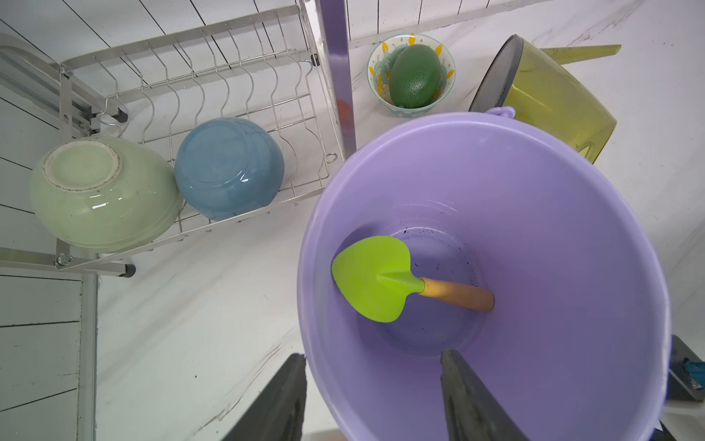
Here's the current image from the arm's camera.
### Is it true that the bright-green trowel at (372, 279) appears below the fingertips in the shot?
No

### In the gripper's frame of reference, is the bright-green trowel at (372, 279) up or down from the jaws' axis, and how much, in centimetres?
4.6 centimetres down

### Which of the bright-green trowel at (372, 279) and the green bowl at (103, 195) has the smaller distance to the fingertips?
The bright-green trowel

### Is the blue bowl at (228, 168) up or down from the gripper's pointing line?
Up

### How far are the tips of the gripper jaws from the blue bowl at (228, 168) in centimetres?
Approx. 22.8 centimetres

